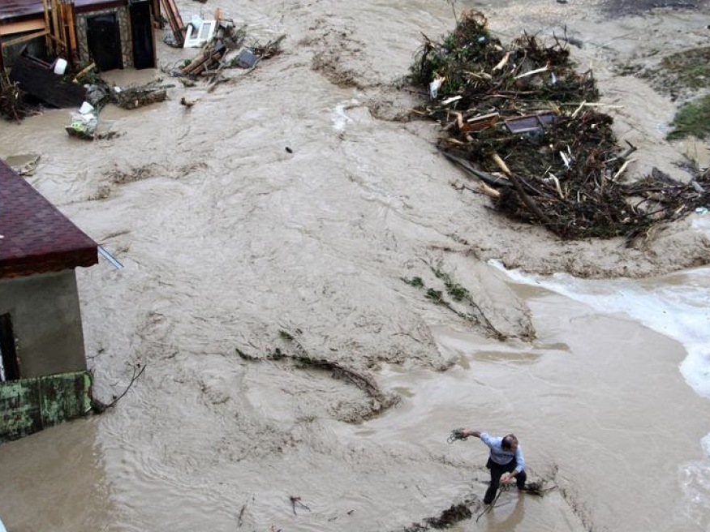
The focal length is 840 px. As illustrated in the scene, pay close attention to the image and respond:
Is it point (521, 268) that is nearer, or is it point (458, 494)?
point (458, 494)

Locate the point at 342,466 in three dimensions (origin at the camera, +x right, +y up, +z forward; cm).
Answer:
(-15, -244, 1023)

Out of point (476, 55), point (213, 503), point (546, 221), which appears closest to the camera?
point (213, 503)

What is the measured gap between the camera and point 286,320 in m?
12.5

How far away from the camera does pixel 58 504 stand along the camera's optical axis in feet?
31.7

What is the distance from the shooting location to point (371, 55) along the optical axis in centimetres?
2220

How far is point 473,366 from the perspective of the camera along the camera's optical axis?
475 inches

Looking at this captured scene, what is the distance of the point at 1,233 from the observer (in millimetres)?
9691

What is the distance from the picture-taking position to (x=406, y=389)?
1151 cm

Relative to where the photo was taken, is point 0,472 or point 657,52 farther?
point 657,52

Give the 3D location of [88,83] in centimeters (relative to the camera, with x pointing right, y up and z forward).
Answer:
(-623, 429, 1990)

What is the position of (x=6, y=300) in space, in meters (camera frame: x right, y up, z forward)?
(-3.88, -0.38, 9.49)

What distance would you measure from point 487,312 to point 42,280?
6.64m

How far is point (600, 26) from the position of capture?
24.7 meters

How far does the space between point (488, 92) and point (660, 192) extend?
450cm

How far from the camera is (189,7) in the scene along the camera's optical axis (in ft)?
83.5

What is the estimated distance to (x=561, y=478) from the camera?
402 inches

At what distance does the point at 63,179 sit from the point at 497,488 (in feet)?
36.4

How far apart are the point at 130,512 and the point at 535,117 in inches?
465

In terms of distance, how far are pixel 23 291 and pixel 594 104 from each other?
13474 mm

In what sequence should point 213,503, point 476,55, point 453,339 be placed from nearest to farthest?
point 213,503 → point 453,339 → point 476,55

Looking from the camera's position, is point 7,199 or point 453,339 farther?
point 453,339

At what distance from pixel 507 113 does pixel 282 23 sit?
921cm
